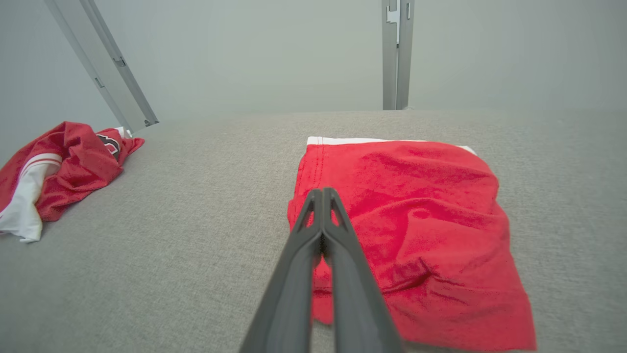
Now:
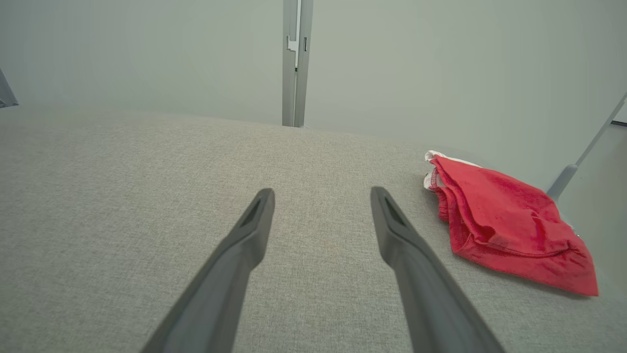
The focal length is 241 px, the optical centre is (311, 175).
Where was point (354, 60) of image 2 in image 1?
[473, 17]
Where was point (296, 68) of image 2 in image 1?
[397, 45]
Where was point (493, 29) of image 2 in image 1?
out of view
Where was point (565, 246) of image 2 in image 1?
moved
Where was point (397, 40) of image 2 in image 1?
out of view
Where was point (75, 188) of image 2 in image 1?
[215, 196]
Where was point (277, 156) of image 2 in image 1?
hidden
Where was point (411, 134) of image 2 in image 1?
[558, 100]
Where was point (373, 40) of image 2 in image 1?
out of view
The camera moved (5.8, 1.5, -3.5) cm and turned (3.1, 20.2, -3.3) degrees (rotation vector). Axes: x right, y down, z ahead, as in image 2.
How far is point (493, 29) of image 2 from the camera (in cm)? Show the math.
Match in image 1: out of view, so can't triangulate
Depth ≈ 63.0 cm
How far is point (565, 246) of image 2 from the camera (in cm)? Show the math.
Match in image 1: it moved, so can't triangulate
Depth ≈ 21.3 cm
